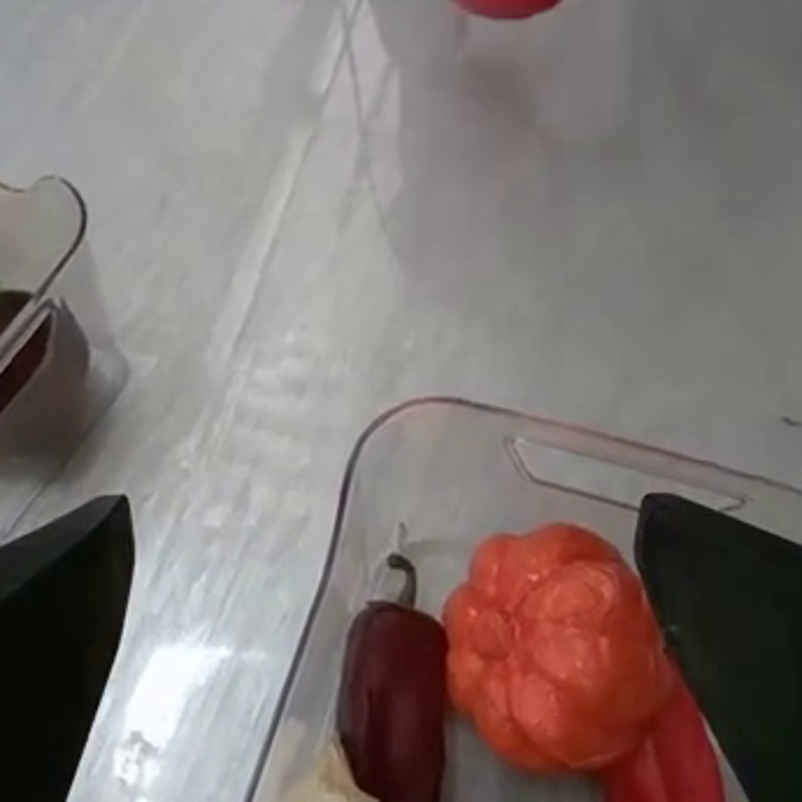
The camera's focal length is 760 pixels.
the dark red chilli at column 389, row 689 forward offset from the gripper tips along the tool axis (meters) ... 0.128
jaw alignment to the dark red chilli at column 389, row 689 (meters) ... 0.016 to the right / 0.139 down
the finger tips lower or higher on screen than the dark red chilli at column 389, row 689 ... higher
